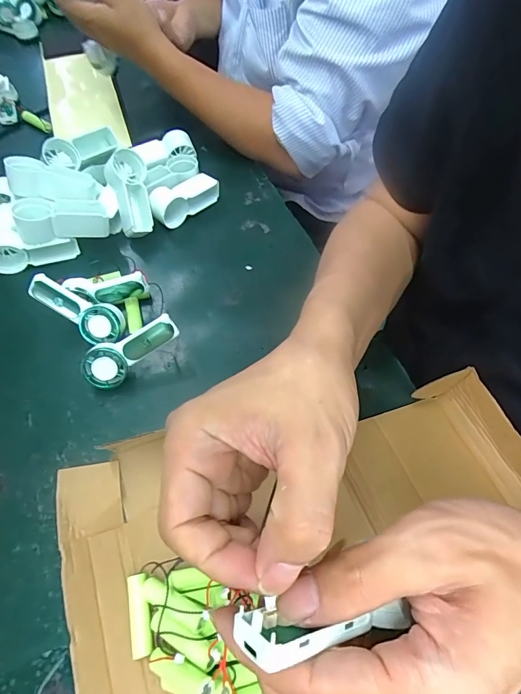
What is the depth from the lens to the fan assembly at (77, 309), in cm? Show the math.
Edges: (28, 291), (124, 334)
True size across the line of sight ≈ 10.1 cm
Size in pixels = sqrt((124 - 28)^2 + (334 - 291)^2) = 105 px
Focal length ≈ 400 px
Depth = focal length * true size / size in pixels = 400 * 10.1 / 105 = 38.5 cm
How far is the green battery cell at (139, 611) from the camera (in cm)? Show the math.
Edges: (136, 574), (142, 659)
True size across the line of sight ≈ 5.9 cm
Size in pixels = sqrt((142 - 136)^2 + (659 - 574)^2) = 85 px
Depth = focal length * true size / size in pixels = 400 * 5.9 / 85 = 27.8 cm
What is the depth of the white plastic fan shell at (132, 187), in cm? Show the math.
Edges: (117, 149), (146, 235)
True size across the line of sight ≈ 10.5 cm
Size in pixels = sqrt((146 - 117)^2 + (235 - 149)^2) = 91 px
Depth = focal length * true size / size in pixels = 400 * 10.5 / 91 = 46.2 cm
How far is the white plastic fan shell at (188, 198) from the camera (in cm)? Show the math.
Edges: (152, 212), (219, 190)
True size across the line of sight ≈ 8.6 cm
Size in pixels = sqrt((219 - 152)^2 + (212 - 190)^2) = 71 px
Depth = focal length * true size / size in pixels = 400 * 8.6 / 71 = 48.5 cm
